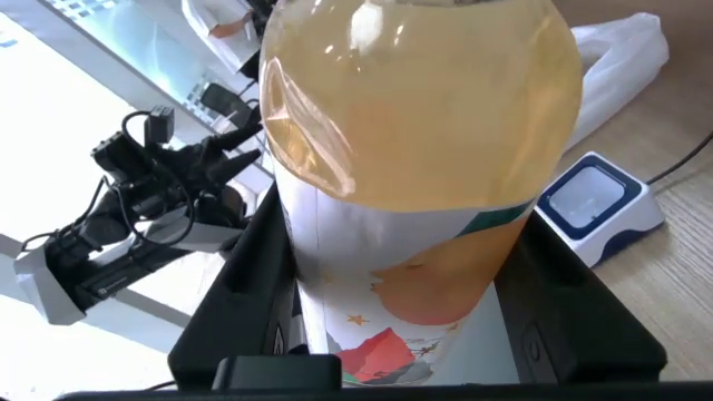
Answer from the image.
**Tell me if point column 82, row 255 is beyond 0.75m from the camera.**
Nope.

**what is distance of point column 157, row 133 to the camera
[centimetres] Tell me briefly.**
Along the camera's viewing axis, point column 157, row 133 is 47cm out.

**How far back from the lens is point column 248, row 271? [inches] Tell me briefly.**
Point column 248, row 271 has a depth from the camera of 3in.

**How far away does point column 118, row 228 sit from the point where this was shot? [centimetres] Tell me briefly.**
Point column 118, row 228 is at a depth of 50cm.

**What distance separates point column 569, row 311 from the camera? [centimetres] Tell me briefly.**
The z-distance from the camera to point column 569, row 311 is 7cm.

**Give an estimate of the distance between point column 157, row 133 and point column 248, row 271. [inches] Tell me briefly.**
The distance from point column 157, row 133 to point column 248, row 271 is 18in.

